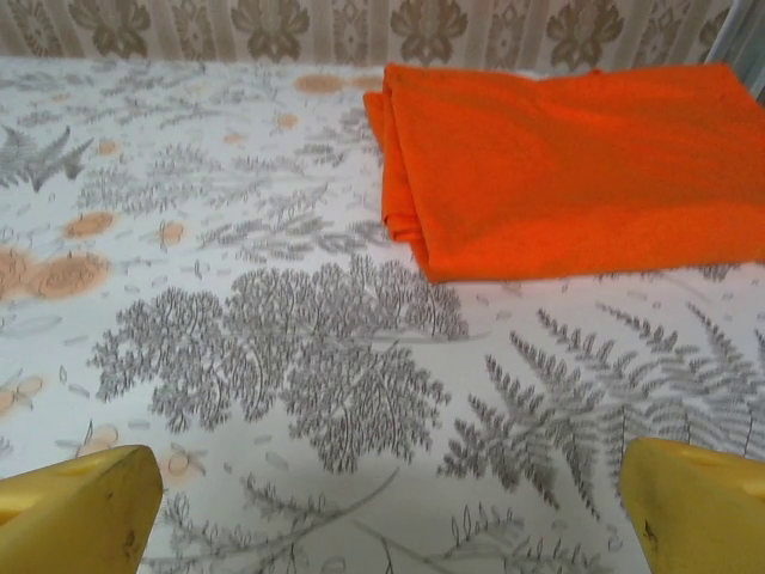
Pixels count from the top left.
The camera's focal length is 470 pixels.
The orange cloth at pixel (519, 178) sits 194 millimeters from the gripper's fingertips.
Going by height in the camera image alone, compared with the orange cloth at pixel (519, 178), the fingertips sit lower.
